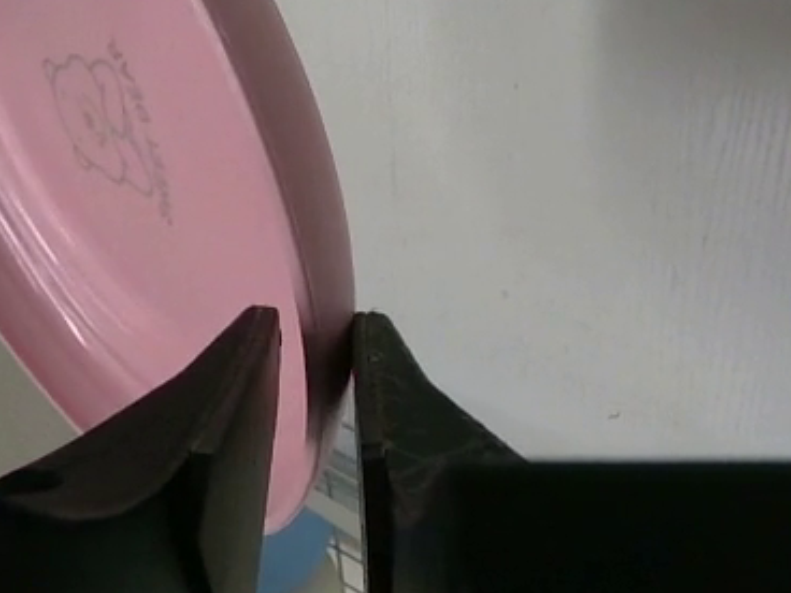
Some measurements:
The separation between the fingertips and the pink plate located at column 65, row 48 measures 9.8 centimetres.
